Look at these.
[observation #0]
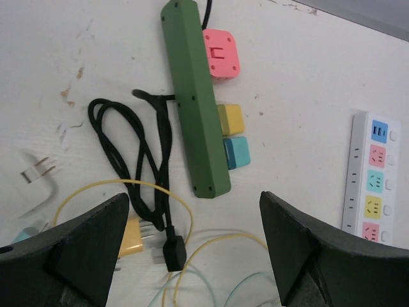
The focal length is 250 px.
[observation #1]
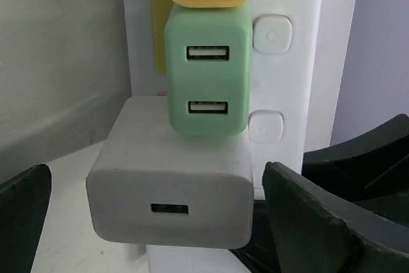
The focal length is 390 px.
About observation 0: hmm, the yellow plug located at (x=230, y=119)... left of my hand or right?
right
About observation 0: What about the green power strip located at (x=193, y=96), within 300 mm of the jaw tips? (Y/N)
Y
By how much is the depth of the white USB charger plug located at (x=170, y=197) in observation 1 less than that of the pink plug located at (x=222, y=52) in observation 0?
209 mm
